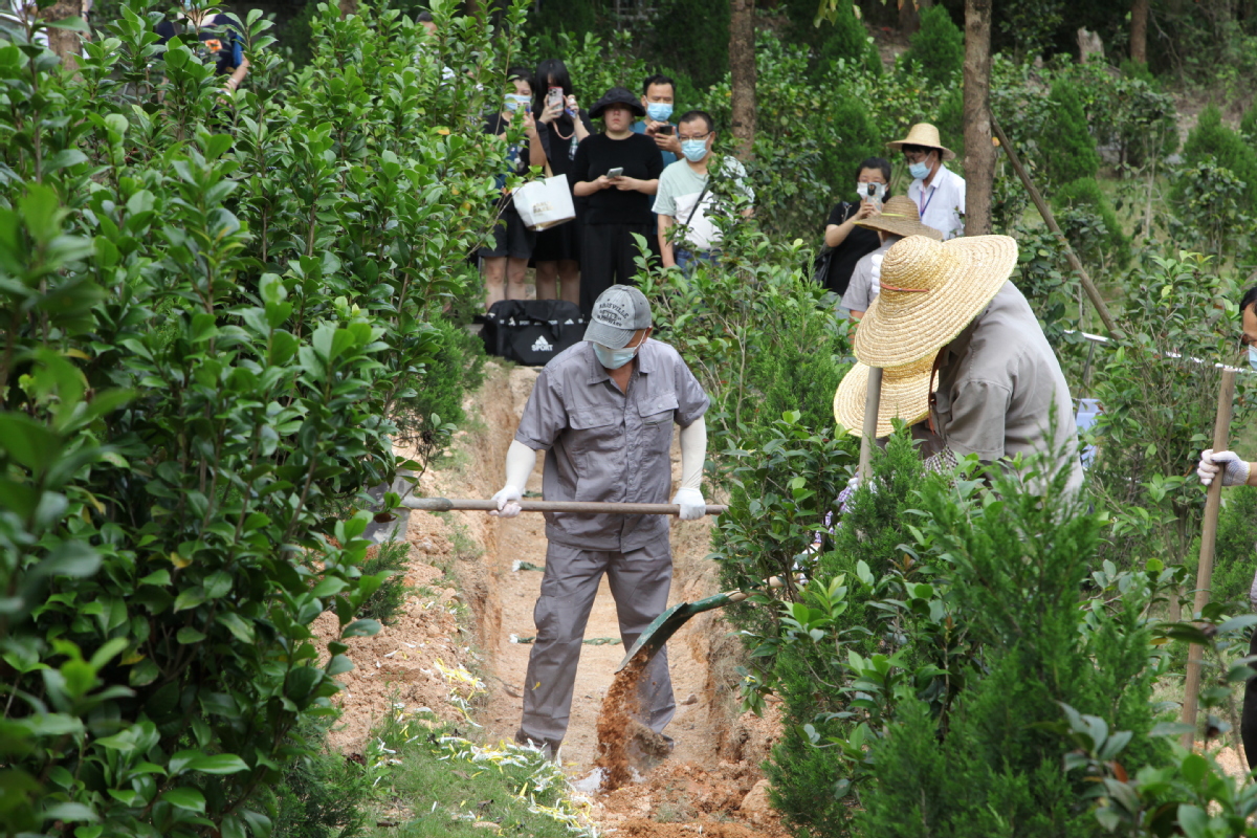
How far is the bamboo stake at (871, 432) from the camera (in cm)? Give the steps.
Endpoints: (876, 367), (863, 481)
Real span ≈ 37.4 cm
Span in the image = √((876 - 863)² + (481 - 367)²) = 115 px
Focal length ≈ 2290 px
Depth = focal length · real span / span in the image = 2290 · 37.4 / 115 = 744.7 cm
